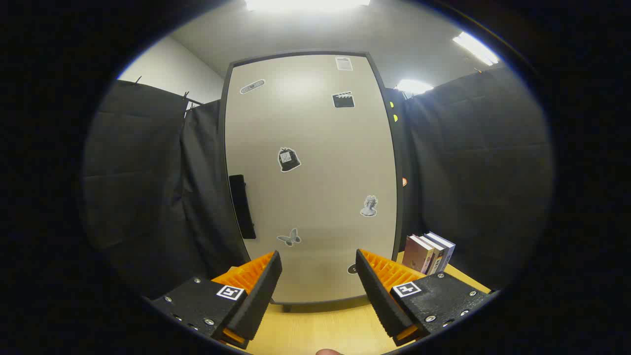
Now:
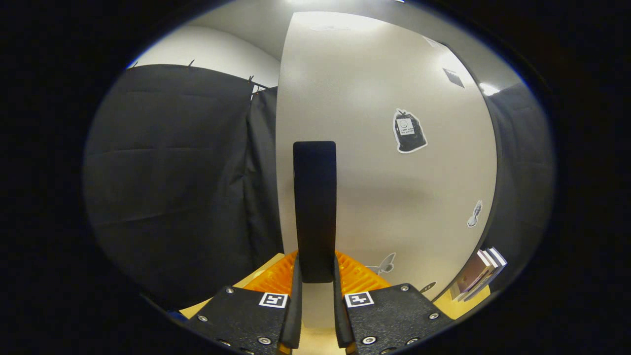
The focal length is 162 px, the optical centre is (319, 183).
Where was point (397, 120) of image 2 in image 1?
[280, 154]
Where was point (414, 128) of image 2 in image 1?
[291, 157]
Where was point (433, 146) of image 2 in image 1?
[302, 166]
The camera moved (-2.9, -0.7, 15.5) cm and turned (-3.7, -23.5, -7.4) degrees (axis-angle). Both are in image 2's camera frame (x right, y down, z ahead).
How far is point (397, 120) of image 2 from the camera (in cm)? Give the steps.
Same point in image 1: (280, 154)
Lens distortion: too large to triangulate
Estimated depth ≈ 15.4 cm
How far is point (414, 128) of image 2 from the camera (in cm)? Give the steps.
Same point in image 1: (291, 157)
Lens distortion: too large to triangulate
Estimated depth ≈ 15.1 cm
